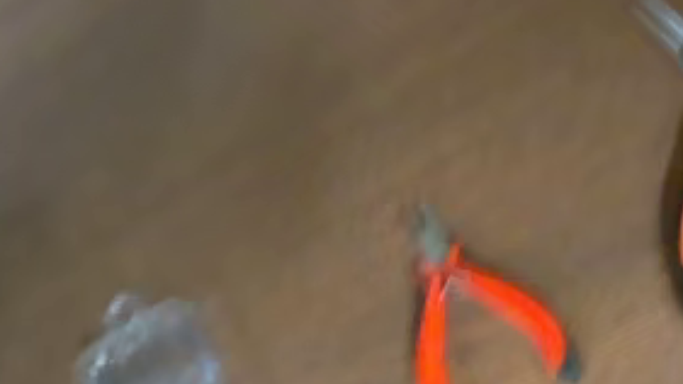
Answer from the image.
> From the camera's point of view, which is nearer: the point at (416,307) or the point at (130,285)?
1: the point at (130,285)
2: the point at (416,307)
2
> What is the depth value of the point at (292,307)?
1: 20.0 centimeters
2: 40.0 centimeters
2
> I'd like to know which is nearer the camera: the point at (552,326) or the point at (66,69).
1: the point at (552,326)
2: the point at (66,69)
1
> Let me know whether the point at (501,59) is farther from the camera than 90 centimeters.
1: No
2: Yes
1
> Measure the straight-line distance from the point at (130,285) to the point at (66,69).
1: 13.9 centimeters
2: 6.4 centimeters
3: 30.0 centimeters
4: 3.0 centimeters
1
